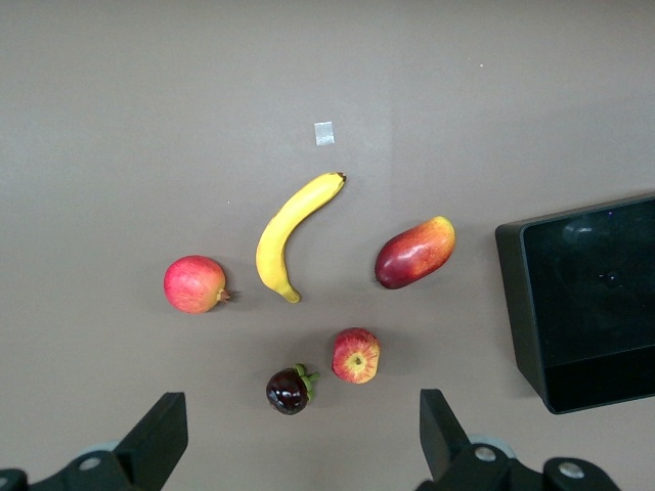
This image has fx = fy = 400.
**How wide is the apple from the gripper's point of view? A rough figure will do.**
6 centimetres

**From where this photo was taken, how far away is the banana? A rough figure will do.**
52 centimetres

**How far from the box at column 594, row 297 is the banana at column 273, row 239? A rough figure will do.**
46 centimetres

